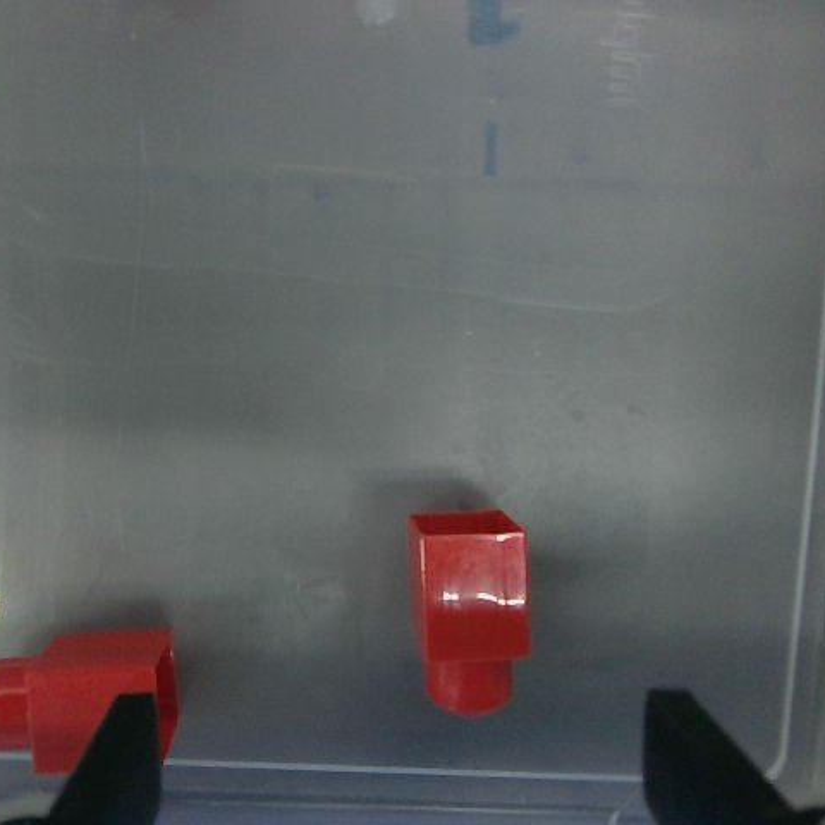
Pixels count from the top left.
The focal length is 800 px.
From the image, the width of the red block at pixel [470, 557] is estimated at 3.3cm.
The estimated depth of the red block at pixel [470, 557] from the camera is 22.8cm.
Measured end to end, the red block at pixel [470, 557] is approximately 5.9cm.
